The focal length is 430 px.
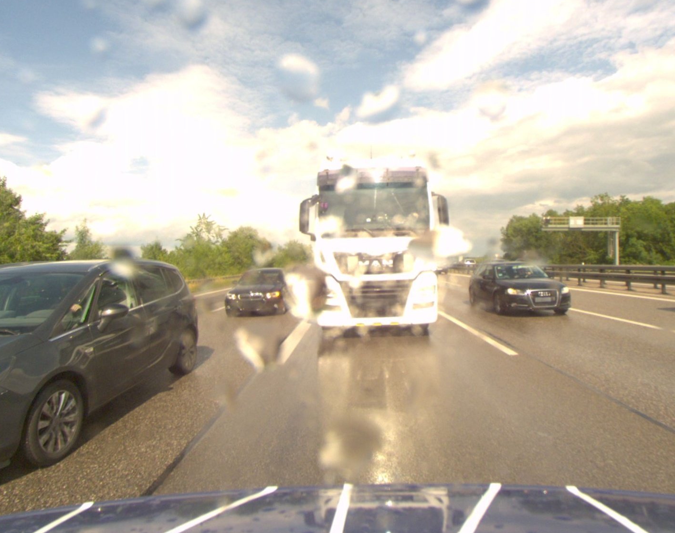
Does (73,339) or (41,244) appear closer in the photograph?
(73,339)

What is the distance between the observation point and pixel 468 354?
7348 mm

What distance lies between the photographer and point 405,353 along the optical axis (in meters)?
7.72

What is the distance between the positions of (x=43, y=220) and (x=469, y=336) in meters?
20.5

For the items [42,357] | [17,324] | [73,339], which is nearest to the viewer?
[42,357]

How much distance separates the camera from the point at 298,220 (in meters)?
8.63

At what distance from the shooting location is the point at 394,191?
342 inches

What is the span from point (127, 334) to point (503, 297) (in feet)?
30.1

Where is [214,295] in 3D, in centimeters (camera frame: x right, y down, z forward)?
(-685, 160, 2461)

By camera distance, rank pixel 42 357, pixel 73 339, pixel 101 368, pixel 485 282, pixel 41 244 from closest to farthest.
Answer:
pixel 42 357 → pixel 73 339 → pixel 101 368 → pixel 485 282 → pixel 41 244

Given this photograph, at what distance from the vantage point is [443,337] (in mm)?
8943

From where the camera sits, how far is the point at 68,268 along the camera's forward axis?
24849 millimetres

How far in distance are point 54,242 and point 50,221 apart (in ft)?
7.70

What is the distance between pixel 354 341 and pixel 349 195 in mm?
2865

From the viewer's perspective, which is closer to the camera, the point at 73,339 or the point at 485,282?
the point at 73,339

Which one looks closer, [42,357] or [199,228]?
[42,357]

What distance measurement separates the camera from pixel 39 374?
3.43m

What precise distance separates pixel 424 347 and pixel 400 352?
53 centimetres

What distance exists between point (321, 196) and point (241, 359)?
3.97m

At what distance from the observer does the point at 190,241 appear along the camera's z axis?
5120 centimetres

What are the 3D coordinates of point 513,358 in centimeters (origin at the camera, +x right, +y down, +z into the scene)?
(286, 148, 692)

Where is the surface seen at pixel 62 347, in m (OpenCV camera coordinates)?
(-2.36, 0.70, 3.81)

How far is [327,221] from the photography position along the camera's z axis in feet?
31.7
